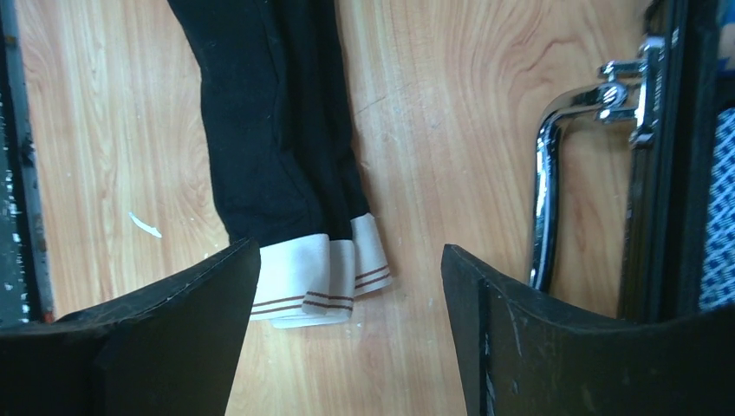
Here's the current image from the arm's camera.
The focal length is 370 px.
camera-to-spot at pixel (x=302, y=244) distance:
0.172 m
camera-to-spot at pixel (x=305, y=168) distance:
0.179 m
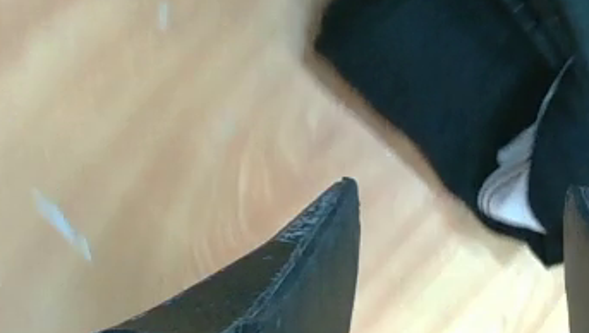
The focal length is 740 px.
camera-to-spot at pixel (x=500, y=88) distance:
0.252 m
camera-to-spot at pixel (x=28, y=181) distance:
0.244 m
